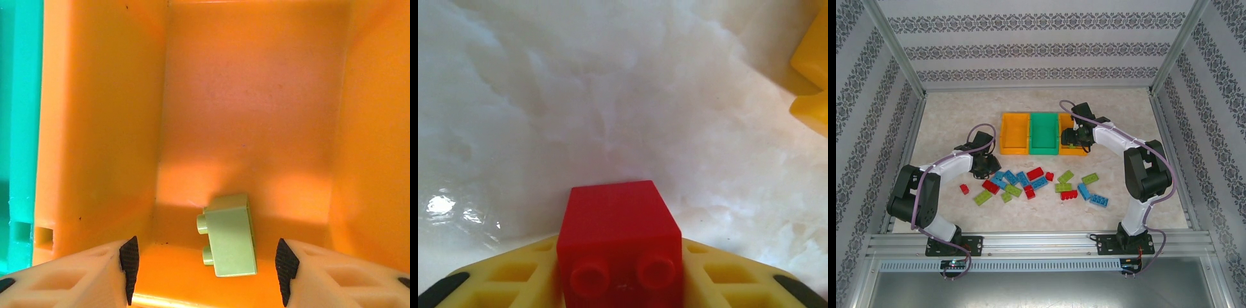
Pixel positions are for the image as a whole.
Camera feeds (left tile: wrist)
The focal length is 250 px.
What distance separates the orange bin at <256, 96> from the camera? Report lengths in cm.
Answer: 14.1 cm
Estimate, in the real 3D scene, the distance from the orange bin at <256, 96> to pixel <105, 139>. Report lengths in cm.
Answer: 8.5 cm
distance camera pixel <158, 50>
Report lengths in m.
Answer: 0.138 m
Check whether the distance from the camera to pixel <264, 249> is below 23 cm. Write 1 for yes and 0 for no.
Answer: 1
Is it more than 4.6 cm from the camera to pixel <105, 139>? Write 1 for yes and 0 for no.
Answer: 1
